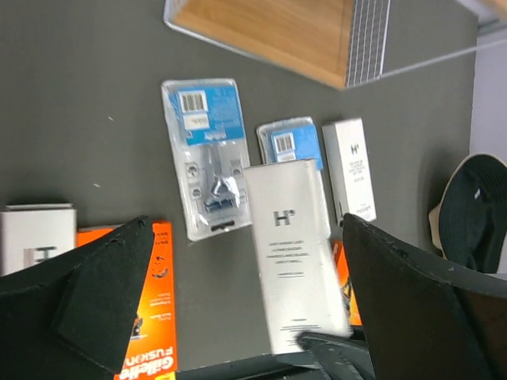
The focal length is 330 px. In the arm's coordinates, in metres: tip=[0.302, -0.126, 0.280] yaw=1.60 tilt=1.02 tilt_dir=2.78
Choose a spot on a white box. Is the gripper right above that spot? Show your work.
White box: at (37, 232)
Where the gripper would land: (130, 204)
Offset right in the picture ~ -0.090 m
Offset up in the picture ~ -0.022 m
Picture right, in the arm's axes = (cos(yaw), sin(yaw)) = (cos(1.60), sin(1.60)) = (-0.029, 1.000)
Picture up, in the arm's axes = (-sin(yaw), cos(yaw)) = (-1.000, -0.029)
Move = offset right * picture right + offset up * picture up = -0.090 * (-0.029, 1.000) + (-0.022) * (-1.000, -0.029) = (0.025, -0.089) m
Goal = tip + move = (0.302, -0.126) + (0.025, -0.089) = (0.327, -0.215) m
Distance to move = sqrt(0.025**2 + (-0.089)**2) = 0.092 m
Lined up (within 0.02 m)? 0.092 >= 0.02, so no
